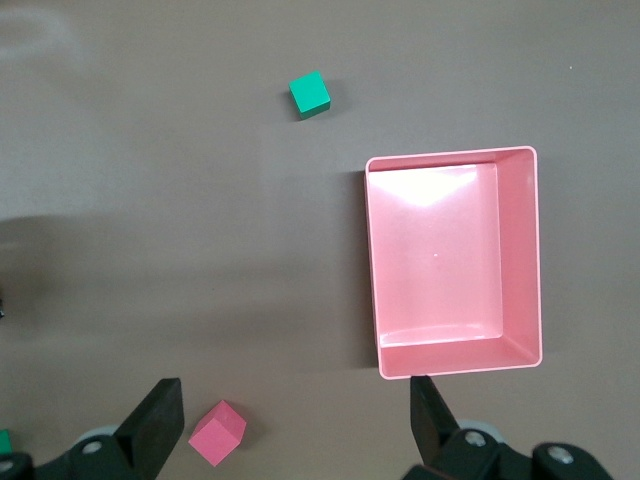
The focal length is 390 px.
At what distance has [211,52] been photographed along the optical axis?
2.002 ft

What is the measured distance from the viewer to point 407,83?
620mm

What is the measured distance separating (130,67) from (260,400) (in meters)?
0.591

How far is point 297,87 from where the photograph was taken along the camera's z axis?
1.885 feet

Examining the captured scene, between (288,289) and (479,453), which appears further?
(288,289)

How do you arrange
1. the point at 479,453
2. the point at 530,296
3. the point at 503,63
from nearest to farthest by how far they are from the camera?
the point at 479,453 → the point at 530,296 → the point at 503,63

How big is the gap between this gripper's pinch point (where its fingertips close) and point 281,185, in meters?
0.497

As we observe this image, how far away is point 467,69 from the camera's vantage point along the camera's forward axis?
618 millimetres

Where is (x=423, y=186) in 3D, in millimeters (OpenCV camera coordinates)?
(166, -91, 636)

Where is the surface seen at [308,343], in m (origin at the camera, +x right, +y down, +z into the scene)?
(-0.024, 0.174, 0.661)

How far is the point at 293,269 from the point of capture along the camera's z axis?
0.648m

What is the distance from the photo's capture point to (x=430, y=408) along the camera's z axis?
0.122 meters

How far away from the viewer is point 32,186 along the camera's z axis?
627mm

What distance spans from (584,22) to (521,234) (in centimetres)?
35.9

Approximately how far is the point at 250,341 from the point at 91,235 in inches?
12.50

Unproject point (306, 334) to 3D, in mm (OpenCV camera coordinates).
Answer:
(-27, 158, 659)

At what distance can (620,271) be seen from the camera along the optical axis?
65.4 centimetres

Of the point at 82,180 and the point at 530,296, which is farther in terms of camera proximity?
the point at 82,180

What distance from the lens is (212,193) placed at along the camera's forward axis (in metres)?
0.633

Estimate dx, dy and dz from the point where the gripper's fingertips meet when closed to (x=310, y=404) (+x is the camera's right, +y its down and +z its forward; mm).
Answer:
(-10, 224, 507)

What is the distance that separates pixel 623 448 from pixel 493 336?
0.319 m

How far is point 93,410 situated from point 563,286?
83.9cm

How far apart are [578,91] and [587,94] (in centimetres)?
1.6

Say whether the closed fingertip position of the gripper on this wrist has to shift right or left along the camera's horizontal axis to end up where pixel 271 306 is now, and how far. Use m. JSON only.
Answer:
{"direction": "left", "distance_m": 0.075}

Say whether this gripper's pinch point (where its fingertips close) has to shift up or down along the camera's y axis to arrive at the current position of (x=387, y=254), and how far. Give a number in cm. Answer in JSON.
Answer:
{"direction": "up", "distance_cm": 3.8}

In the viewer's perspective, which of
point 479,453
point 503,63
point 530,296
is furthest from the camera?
point 503,63
